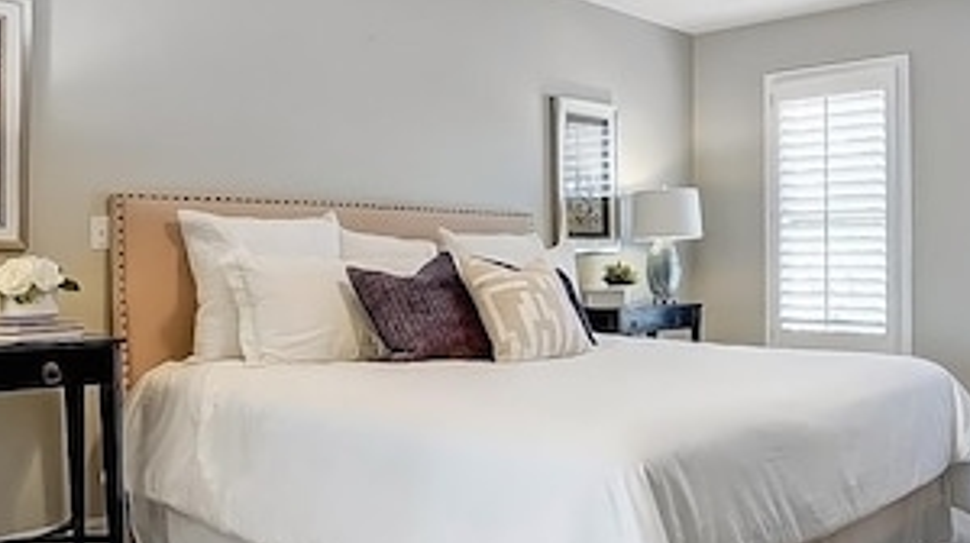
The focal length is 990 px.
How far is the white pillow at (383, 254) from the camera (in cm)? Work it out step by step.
Edge pixels: (339, 241), (437, 254)
Real span: about 39.4 cm
Span in the image = sqrt((437 - 339)^2 + (254 - 241)^2) = 99 px
Distance from the camera = focal length * real span / span in the image = 990 * 39.4 / 99 = 394.0 cm
